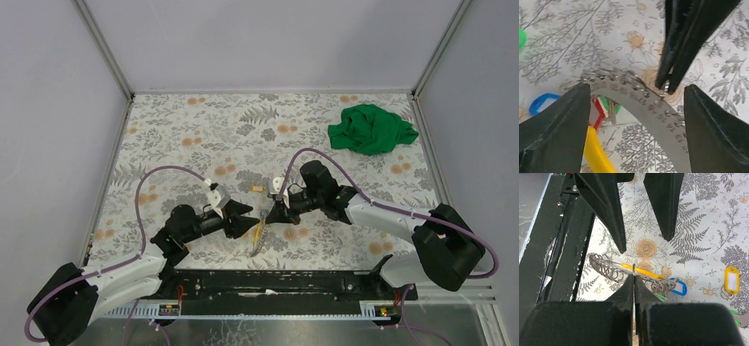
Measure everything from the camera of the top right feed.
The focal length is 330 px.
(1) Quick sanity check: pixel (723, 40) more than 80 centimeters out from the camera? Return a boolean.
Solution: False
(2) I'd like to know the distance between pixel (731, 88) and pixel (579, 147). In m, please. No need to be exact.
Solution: About 0.23 meters
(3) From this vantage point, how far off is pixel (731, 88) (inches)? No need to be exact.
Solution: About 13 inches
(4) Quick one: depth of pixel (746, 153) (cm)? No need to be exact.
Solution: About 8 centimeters
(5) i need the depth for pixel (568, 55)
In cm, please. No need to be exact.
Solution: About 30 centimeters
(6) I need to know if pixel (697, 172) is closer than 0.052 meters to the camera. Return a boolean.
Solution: False
